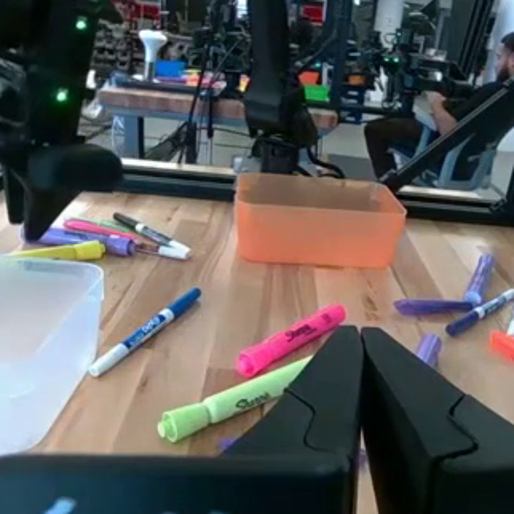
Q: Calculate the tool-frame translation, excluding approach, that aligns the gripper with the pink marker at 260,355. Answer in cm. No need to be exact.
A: Left 5 centimetres, down 14 centimetres
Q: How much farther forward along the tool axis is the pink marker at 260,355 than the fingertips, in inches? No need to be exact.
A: Approx. 9 inches
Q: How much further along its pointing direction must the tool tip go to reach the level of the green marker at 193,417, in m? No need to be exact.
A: Approx. 0.17 metres
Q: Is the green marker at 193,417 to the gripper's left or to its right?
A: Left
